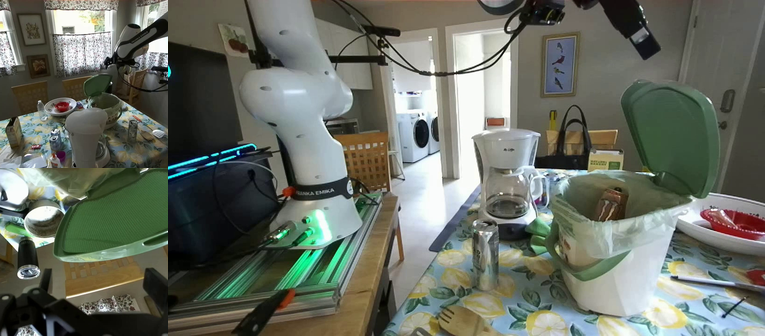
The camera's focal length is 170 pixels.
In this image, the depth of the grey metal saucepan seen at (44, 223) is roughly 28 inches.
The photo places the black cylindrical tumbler seen at (27, 254) at a depth of 28 inches.
The distance from pixel (79, 279) to the grey metal saucepan seen at (44, 223) is 16 inches.
The depth of pixel (151, 303) is 54 inches.
The distance from the camera to pixel (79, 279) is 38 inches.
Pixel (51, 179) appears at a camera distance of 13 inches.
